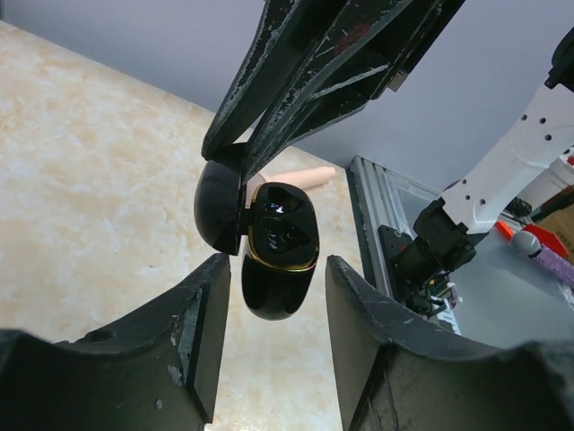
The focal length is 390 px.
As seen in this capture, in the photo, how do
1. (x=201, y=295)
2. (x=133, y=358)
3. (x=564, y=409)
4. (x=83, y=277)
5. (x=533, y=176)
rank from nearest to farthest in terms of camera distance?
1. (x=564, y=409)
2. (x=133, y=358)
3. (x=201, y=295)
4. (x=83, y=277)
5. (x=533, y=176)

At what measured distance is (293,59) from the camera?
0.423 feet

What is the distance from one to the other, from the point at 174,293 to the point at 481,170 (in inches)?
19.23

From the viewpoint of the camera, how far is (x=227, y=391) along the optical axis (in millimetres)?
377

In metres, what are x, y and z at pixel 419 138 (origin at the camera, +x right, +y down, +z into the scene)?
(0.281, -0.164, 0.835)

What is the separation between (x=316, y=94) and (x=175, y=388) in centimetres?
10.9

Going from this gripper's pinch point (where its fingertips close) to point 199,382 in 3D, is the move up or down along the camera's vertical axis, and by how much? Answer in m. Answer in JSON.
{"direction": "down", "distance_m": 0.021}

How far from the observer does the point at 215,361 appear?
0.377 feet

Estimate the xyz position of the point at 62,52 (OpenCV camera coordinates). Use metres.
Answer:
(-0.371, -0.269, 0.621)

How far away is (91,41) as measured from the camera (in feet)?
2.25

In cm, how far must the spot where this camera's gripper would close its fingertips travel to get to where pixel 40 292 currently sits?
31.1

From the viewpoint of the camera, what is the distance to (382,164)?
87.9cm

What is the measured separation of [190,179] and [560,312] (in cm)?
78.4

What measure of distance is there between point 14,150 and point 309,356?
1.397 ft

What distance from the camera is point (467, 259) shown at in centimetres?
55.0

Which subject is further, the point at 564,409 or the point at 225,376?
the point at 225,376

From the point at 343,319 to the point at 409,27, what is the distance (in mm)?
114

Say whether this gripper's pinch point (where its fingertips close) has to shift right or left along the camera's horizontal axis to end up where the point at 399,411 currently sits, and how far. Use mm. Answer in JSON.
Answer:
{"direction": "right", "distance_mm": 22}

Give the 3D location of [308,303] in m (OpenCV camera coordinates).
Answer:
(0.027, 0.114, 0.504)

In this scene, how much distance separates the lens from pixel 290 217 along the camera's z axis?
135 millimetres

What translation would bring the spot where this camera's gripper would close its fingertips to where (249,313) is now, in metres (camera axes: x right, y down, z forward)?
(-0.039, 0.095, 0.303)

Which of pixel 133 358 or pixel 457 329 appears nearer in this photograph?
pixel 133 358

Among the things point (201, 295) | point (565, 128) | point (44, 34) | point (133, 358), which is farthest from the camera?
point (44, 34)

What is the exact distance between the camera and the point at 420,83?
753 millimetres

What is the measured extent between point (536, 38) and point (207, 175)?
803mm

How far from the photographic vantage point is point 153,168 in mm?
539

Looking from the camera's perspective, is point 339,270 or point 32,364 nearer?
point 32,364
